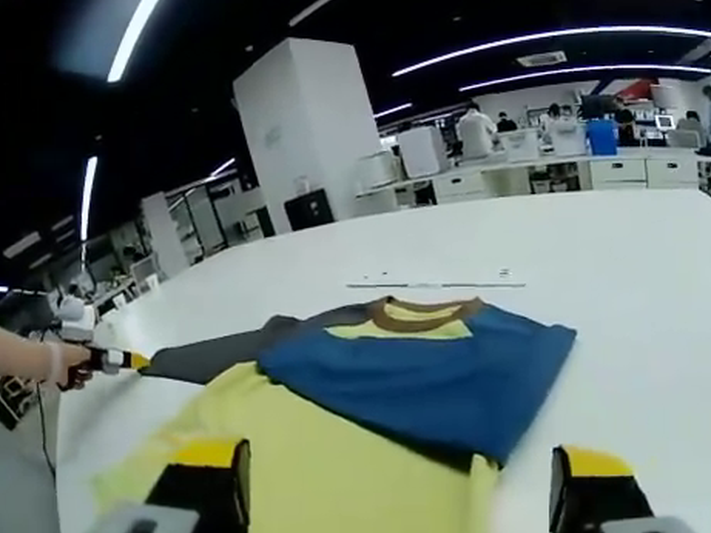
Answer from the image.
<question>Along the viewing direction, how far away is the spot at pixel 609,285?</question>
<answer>0.279 m.</answer>
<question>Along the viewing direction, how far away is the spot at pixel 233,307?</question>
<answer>0.647 m.</answer>
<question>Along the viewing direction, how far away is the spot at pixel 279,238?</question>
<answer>1.465 m.</answer>
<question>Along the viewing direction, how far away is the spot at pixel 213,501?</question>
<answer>0.062 m.</answer>
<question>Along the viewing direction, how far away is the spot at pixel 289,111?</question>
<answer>2.797 m.</answer>
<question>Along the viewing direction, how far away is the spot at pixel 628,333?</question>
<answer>0.202 m.</answer>
